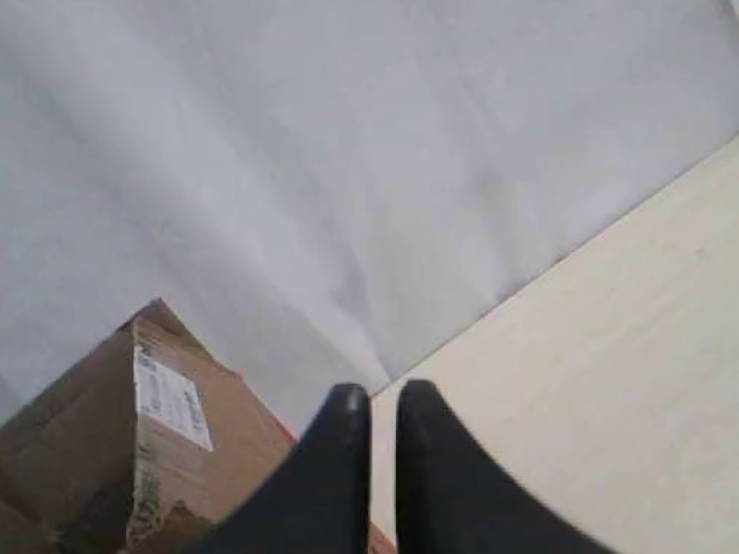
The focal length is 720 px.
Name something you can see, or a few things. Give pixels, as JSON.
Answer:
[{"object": "narrow carton", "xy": [157, 447]}]

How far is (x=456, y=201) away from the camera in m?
0.66

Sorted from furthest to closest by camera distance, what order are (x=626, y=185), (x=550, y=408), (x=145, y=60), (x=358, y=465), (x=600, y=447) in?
(x=626, y=185), (x=145, y=60), (x=550, y=408), (x=600, y=447), (x=358, y=465)

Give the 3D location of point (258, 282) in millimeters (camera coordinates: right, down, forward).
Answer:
(-102, 5, 665)

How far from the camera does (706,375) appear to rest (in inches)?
17.51

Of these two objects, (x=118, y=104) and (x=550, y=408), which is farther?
(x=118, y=104)

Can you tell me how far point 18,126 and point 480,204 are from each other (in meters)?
0.40

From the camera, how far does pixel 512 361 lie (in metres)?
0.60

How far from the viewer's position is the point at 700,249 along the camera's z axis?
1.819 ft

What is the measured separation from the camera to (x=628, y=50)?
2.074 ft

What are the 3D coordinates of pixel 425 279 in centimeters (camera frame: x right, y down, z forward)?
(5.3, 0.2, 68.4)

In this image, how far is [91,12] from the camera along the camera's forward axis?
56.8 cm

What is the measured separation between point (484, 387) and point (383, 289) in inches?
5.66

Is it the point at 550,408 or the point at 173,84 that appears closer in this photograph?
the point at 550,408

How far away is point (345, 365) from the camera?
2.312 feet

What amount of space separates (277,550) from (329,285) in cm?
60.8

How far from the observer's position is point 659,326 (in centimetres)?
51.2

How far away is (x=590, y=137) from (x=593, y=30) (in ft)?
0.30
